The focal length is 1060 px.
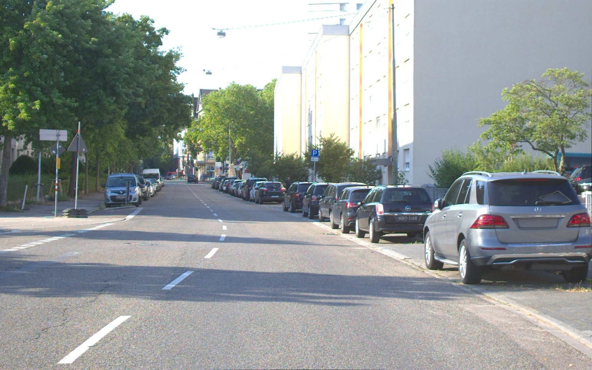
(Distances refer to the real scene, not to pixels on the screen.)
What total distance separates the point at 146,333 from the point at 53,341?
93cm

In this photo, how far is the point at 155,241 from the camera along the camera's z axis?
2524cm

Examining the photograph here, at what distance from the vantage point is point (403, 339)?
10532 mm

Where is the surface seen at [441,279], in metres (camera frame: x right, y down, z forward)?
(2.46, 1.64, 17.69)

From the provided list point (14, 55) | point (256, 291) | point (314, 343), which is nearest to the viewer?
point (314, 343)

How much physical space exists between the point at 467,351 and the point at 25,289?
6949mm

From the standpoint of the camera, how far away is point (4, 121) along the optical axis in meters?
42.0

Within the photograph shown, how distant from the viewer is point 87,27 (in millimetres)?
42963

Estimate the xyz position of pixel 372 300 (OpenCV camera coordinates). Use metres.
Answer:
(1.05, 1.60, 14.22)

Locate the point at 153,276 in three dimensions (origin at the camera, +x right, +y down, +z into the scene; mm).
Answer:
(-2229, 1494, 16687)

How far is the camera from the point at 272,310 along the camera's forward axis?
41.9ft

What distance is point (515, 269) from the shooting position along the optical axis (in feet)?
52.0

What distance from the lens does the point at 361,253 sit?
23813 millimetres

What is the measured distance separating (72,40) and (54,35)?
86 cm

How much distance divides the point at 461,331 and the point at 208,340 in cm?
285

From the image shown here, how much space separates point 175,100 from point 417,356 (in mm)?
59800

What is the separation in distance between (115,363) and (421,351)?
2.87 metres

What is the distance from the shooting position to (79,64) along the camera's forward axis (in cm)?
4310

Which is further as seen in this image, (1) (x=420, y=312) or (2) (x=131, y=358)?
(1) (x=420, y=312)

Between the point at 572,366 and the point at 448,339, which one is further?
the point at 448,339

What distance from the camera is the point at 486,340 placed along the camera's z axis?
10.7 metres

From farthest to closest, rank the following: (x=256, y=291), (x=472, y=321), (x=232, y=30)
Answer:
(x=232, y=30) → (x=256, y=291) → (x=472, y=321)

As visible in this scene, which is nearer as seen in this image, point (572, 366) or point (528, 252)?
point (572, 366)
